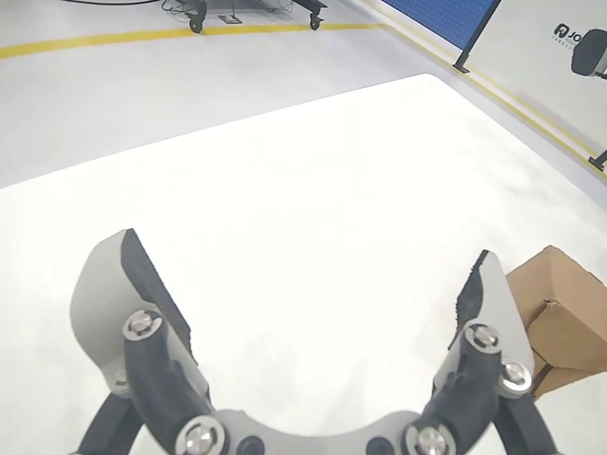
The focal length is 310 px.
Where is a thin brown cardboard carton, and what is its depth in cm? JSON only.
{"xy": [576, 322], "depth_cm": 20.2}
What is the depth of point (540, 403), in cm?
26.3
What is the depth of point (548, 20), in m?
2.107
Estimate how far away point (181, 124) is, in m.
1.213
